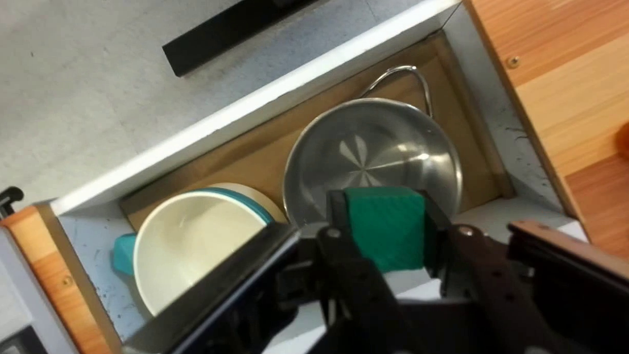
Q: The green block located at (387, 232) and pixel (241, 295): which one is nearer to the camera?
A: Pixel (241, 295)
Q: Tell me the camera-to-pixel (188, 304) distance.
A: 9.2 cm
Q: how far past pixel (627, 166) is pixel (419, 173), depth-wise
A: 7.0 cm
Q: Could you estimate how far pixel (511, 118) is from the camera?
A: 24.6 cm
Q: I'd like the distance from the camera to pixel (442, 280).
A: 11.6 cm
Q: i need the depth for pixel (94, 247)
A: 30.7 cm
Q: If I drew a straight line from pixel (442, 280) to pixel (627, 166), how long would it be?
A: 17.7 cm
